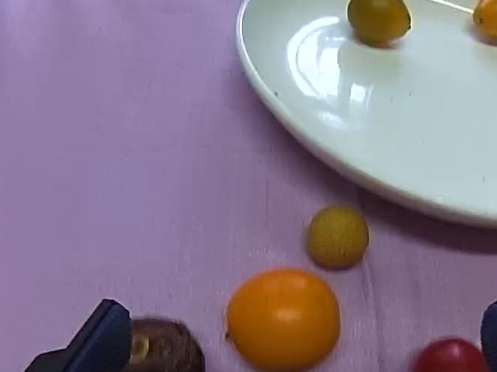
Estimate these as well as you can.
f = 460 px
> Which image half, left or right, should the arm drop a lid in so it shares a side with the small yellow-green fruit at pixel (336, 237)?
right
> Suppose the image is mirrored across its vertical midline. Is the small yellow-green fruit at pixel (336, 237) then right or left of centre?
left
